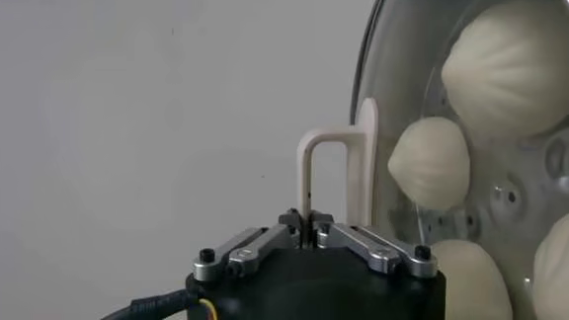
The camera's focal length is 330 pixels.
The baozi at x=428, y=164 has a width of 6.3 cm.
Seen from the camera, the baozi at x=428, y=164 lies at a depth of 25.2 cm.
